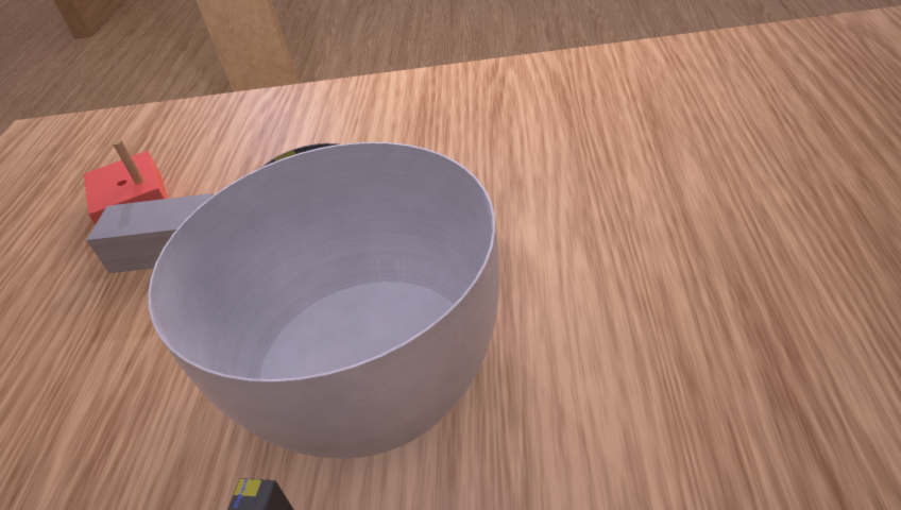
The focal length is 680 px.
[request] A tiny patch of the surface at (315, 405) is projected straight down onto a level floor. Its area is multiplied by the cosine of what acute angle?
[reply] 88°
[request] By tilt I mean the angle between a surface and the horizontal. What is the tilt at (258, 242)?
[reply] 80°
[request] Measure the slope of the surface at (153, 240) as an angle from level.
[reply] 90°
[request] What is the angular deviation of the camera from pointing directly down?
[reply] 48°
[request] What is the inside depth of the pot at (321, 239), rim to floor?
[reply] 0.11 m
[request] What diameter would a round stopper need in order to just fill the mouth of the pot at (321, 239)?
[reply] 0.19 m
